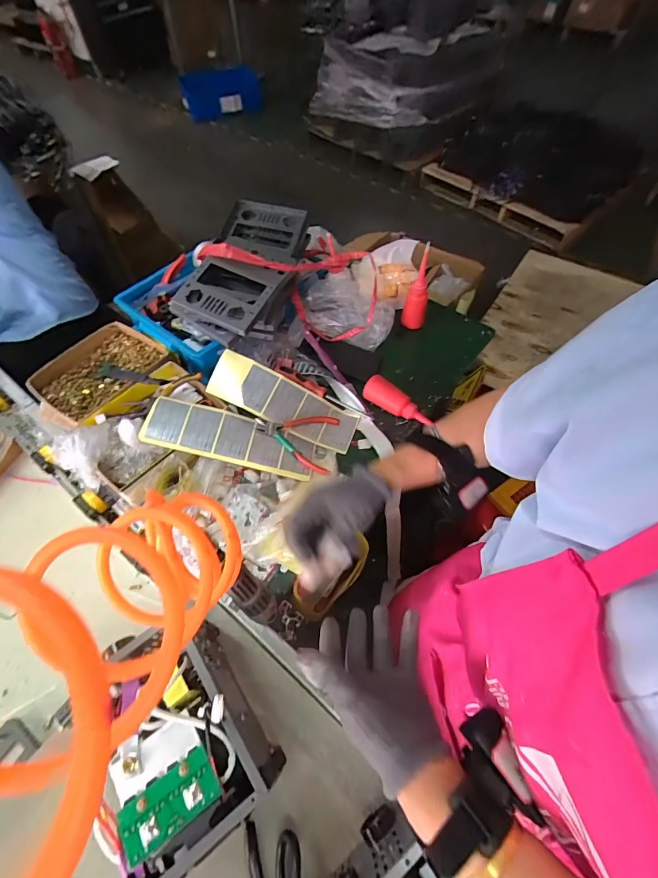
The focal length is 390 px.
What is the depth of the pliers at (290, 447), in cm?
68.9
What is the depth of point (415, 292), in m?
0.765
